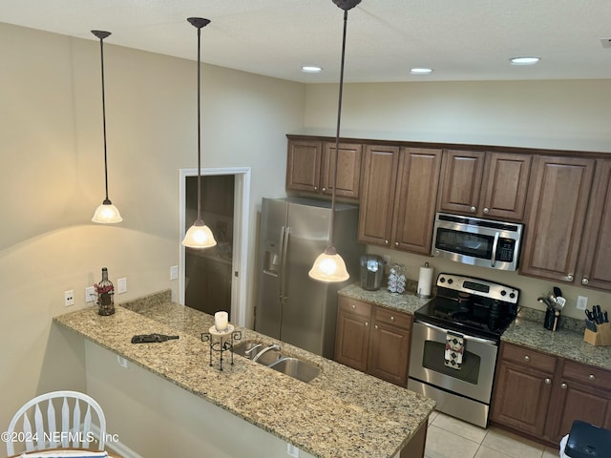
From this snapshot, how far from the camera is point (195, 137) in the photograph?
3.80 m

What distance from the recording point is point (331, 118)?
4.87 meters

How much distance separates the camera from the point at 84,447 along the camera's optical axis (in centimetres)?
248

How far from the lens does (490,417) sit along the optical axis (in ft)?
12.4

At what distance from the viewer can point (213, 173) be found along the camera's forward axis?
4.02 metres

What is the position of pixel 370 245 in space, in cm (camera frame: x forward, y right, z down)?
(470, 68, 17)

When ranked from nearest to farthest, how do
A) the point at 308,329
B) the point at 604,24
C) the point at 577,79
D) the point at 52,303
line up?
the point at 604,24 → the point at 52,303 → the point at 577,79 → the point at 308,329

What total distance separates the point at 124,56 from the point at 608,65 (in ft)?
10.5

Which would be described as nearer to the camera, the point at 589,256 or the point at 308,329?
the point at 589,256

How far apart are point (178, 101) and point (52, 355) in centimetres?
207

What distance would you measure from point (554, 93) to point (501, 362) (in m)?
2.21

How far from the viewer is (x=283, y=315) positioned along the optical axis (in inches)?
178

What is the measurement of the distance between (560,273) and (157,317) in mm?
3175

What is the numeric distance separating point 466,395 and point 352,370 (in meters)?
1.44

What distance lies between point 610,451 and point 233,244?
11.1ft

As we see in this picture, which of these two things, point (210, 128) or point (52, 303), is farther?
point (210, 128)

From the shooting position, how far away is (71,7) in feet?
6.77

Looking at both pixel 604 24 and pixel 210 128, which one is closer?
pixel 604 24

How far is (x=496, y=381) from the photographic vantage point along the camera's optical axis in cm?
369

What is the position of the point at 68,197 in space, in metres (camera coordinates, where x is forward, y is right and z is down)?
(3.02, -1.57, -0.21)

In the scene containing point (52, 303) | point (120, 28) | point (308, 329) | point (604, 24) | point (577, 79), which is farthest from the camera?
point (308, 329)

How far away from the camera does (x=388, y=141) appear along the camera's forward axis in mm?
4195

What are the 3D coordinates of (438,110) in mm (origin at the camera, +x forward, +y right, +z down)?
(4234, 1241, -1107)
